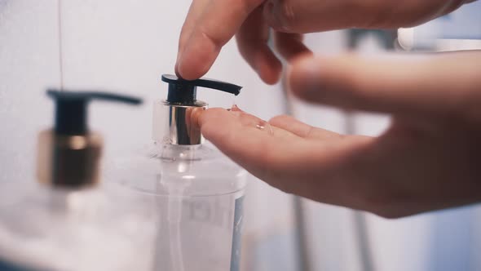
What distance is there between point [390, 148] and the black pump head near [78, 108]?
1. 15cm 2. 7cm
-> 1. 15cm
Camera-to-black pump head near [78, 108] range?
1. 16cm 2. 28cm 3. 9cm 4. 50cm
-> 2. 28cm
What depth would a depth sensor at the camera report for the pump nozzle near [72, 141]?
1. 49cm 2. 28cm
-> 2. 28cm
